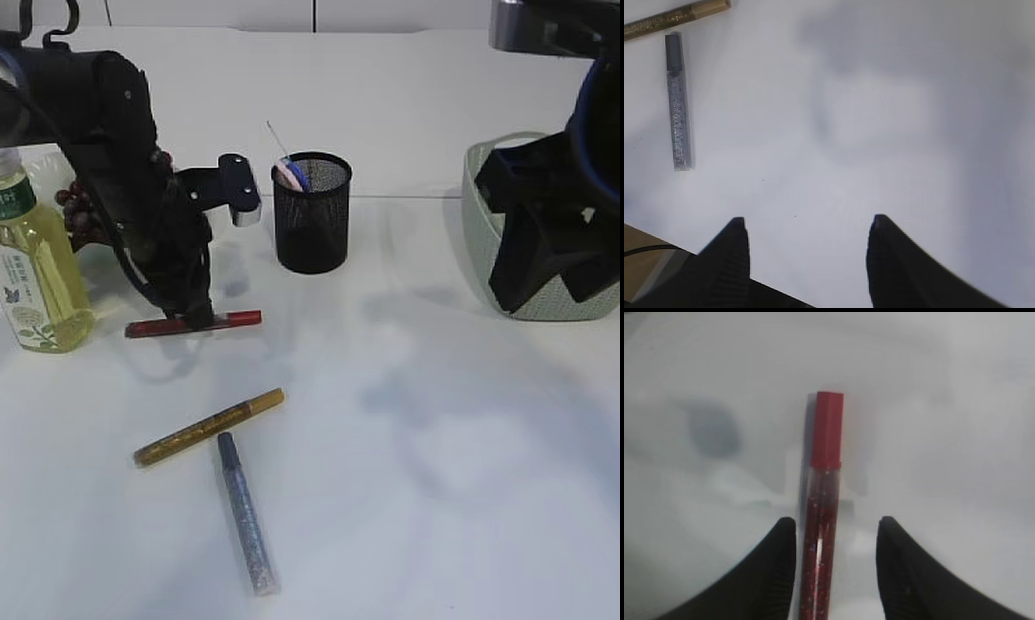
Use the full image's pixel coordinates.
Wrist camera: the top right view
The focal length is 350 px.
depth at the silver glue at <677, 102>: 0.339 m
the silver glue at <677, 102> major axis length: 0.132 m
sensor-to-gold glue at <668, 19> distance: 0.329 m
